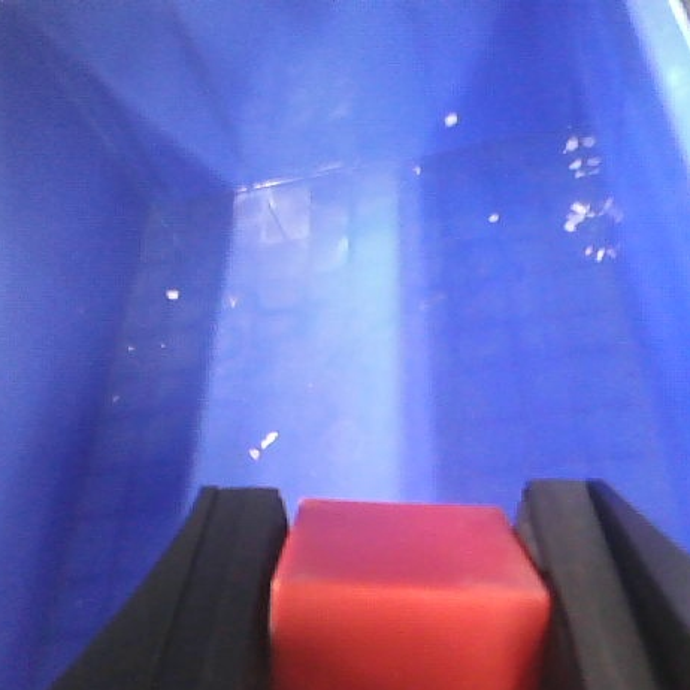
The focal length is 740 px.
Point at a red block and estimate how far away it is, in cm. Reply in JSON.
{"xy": [411, 608], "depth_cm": 8.2}
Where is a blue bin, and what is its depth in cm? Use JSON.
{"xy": [451, 253], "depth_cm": 46.4}
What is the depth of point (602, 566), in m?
0.088
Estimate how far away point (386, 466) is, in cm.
38.5
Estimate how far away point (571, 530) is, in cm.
9.4
